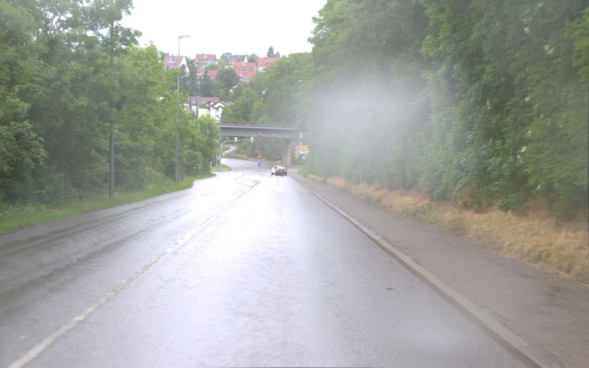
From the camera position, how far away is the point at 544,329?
9.56 metres

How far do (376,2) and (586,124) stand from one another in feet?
67.7

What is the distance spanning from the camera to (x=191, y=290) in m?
12.8

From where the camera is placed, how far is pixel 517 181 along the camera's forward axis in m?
23.9

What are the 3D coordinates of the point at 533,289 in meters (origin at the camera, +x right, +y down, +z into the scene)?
(2.94, 1.32, 12.81)

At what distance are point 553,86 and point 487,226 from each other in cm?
438

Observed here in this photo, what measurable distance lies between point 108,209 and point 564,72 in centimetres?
1820

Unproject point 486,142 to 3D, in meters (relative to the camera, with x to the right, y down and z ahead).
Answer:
(4.68, -0.90, 25.33)

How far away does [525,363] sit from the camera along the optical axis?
8.12m

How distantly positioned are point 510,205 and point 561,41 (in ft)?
19.0

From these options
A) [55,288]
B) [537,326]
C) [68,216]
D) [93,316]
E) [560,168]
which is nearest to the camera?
[537,326]

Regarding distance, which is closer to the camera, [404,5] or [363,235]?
[363,235]

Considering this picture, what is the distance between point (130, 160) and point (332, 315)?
39.6 metres

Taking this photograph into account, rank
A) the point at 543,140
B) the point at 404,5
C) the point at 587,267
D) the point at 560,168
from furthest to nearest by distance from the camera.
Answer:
the point at 404,5
the point at 543,140
the point at 560,168
the point at 587,267

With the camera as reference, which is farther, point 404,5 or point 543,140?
point 404,5

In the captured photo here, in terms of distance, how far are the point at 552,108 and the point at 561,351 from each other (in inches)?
483

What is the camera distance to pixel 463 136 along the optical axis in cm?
2915

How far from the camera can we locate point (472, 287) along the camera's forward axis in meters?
12.5

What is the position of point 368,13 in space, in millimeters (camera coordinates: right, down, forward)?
(2930, -6357, 40385)

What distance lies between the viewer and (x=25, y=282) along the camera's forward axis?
13637mm

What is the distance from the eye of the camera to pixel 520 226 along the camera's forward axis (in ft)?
68.8

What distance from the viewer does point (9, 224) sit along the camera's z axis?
77.5ft

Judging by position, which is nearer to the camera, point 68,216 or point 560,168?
point 560,168
